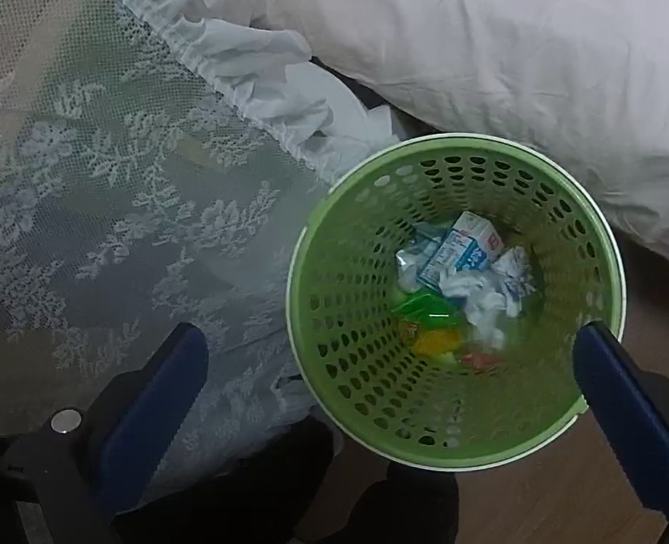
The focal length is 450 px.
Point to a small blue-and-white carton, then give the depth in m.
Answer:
(458, 253), 0.512 m

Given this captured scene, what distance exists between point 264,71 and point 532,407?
13.68 inches

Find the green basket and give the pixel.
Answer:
(376, 377)

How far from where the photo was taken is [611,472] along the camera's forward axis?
0.749m

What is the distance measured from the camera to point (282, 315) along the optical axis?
0.516 metres

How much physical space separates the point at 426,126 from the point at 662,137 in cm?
27.5

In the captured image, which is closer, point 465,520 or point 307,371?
point 307,371

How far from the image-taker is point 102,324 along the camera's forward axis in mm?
333

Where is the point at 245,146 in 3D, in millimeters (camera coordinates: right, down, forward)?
(-69, -92, 325)

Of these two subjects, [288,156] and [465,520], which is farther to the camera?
[465,520]

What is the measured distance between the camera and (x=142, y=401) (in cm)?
8.5

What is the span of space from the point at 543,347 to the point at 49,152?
48.0 cm

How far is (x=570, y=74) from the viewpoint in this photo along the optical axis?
1.074ft

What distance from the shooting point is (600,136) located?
0.333m

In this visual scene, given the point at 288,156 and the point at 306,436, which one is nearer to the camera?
the point at 288,156

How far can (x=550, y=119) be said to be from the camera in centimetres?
35.8

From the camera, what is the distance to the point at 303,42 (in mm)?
296

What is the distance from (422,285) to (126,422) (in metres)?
0.492

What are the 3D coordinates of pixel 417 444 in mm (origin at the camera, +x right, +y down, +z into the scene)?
(65, 146, 353)

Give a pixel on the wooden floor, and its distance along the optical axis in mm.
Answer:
(572, 523), 771 mm
